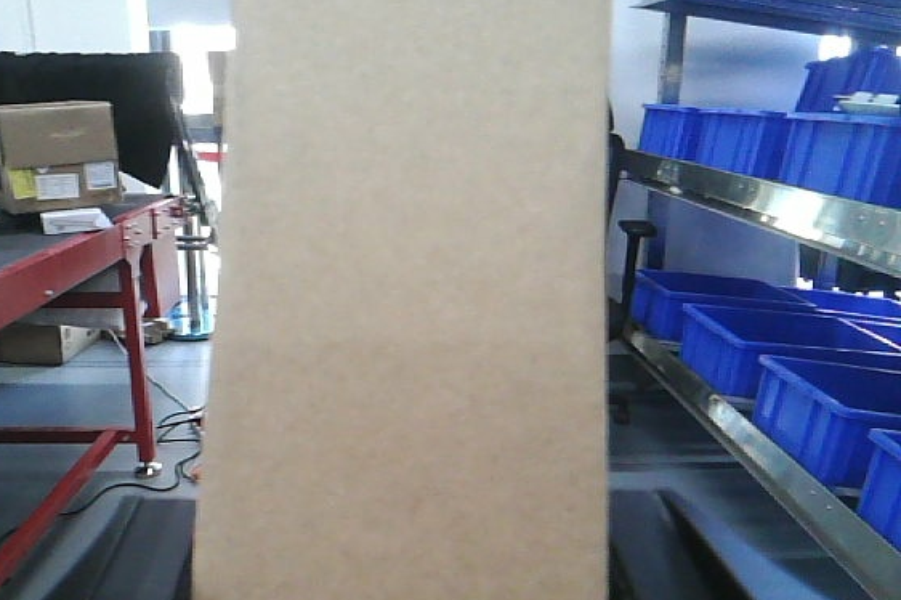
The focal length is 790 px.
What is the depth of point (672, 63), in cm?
233.1
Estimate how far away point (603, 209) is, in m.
0.086
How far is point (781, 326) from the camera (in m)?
2.091
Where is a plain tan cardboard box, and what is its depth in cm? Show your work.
Location: (404, 291)
Endpoints: (214, 352), (605, 356)
Size in the image = sqrt((605 - 214)^2 + (356 - 352)^2) = 391 px
Actual size: about 4.2 cm
Depth = focal length * actual size / size in the image = 790 * 4.2 / 391 = 8.5 cm
